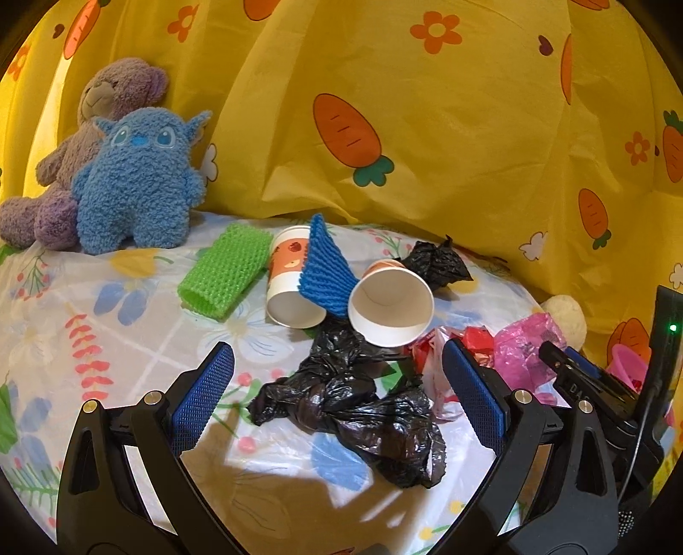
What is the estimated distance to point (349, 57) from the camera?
0.925 ft

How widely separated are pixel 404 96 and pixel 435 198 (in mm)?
164

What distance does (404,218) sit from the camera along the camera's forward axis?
407 mm

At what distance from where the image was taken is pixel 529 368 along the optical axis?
178 mm

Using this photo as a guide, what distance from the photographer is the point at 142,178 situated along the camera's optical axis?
0.227 metres

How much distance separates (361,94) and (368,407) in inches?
15.31

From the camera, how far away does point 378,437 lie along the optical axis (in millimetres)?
143

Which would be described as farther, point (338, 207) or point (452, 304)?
point (338, 207)

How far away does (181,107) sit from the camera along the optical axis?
11.11 inches

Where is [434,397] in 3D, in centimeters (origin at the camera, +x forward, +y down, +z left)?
(16.4, 9.1, -7.0)

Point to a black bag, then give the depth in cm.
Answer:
(367, 410), 15.2 cm

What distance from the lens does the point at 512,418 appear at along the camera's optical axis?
5.8cm

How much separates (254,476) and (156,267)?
0.228m

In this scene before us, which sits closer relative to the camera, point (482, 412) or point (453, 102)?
point (482, 412)

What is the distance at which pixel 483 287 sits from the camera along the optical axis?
1.189 feet

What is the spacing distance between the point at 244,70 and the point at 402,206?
30.6 centimetres

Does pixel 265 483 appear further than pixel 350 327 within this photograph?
No

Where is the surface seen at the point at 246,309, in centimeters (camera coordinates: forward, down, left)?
(24.2, 3.6, 9.0)
